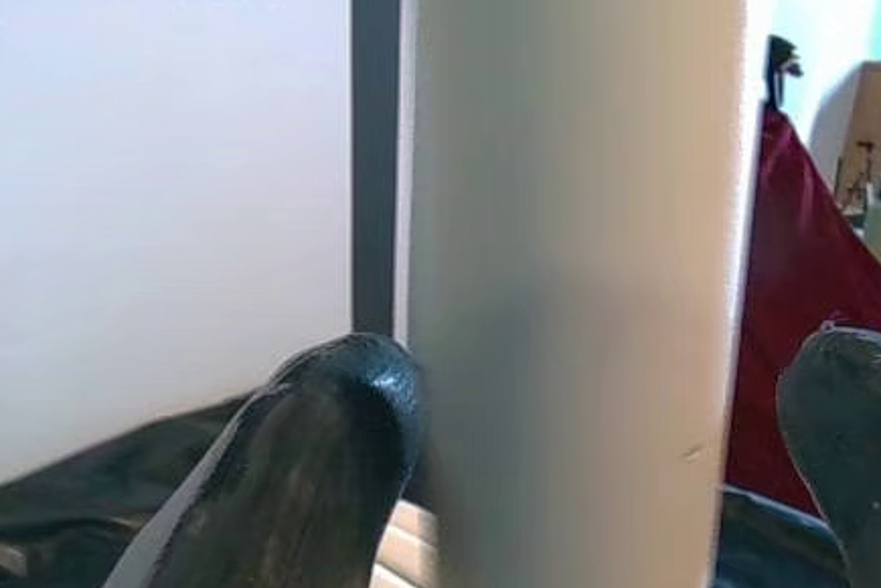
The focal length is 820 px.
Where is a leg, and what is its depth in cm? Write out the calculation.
Location: (570, 357)
Opposite edges: (409, 333), (729, 335)
Size in pixels = √((729 - 409)² + (335 - 333)²) = 320 px
Physical size ≈ 3.7 cm
Depth = focal length × physical size / size in pixels = 820 × 3.7 / 320 = 9.5 cm
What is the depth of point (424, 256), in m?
0.092
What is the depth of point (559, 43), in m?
0.081
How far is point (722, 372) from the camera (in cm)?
9.1
